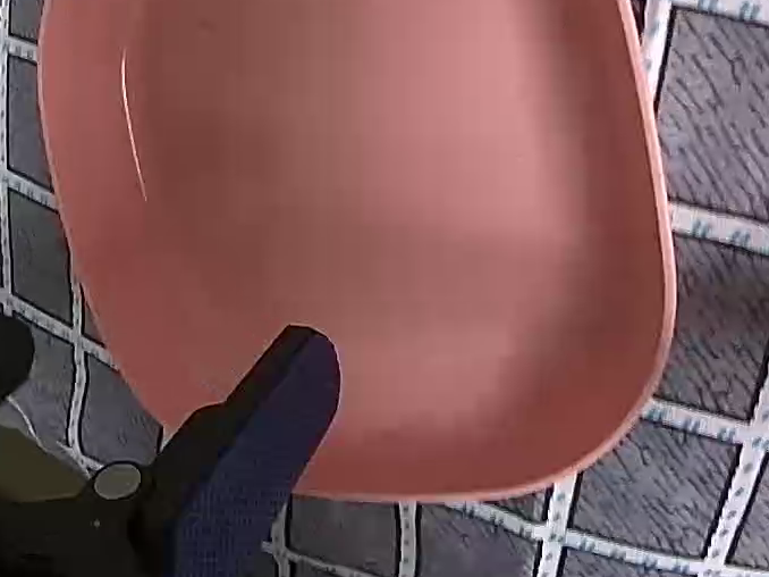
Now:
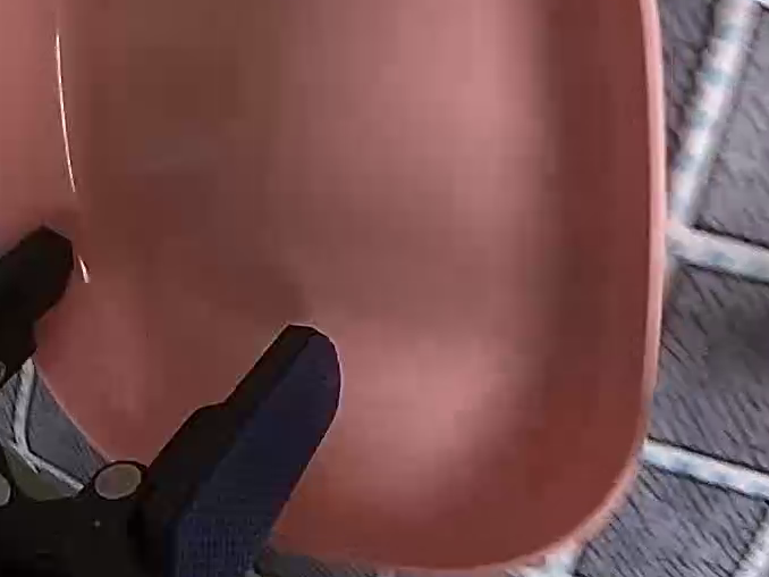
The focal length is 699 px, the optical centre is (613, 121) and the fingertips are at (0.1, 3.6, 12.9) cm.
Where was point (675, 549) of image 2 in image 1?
[657, 495]
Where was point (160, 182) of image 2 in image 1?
[223, 208]
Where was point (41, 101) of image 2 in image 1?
[114, 137]
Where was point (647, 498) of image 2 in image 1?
[627, 445]
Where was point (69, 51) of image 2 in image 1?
[135, 91]
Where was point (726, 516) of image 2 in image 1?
[699, 460]
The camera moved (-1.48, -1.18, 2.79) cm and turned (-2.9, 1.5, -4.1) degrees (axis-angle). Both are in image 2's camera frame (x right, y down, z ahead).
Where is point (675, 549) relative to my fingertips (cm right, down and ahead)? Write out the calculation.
Match in image 1: (657, 495)
Lens distortion: too large to triangulate
Depth ≈ 15.1 cm
Right of the camera ≈ 1.6 cm
Down from the camera ≈ 10.7 cm
From the fingertips = (right, down, depth) - fingertips = (1.6, 10.7, 15.1) - (0.1, 3.6, 12.9) = (1.5, 7.1, 2.2) cm
Between the fingers? no
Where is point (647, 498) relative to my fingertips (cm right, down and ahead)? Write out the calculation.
Match in image 1: (627, 445)
Lens distortion: too large to triangulate
Depth ≈ 14.8 cm
Right of the camera ≈ 0.8 cm
Down from the camera ≈ 8.9 cm
From the fingertips = (right, down, depth) - fingertips = (0.8, 8.9, 14.8) - (0.1, 3.6, 12.9) = (0.7, 5.3, 1.9) cm
Between the fingers? no
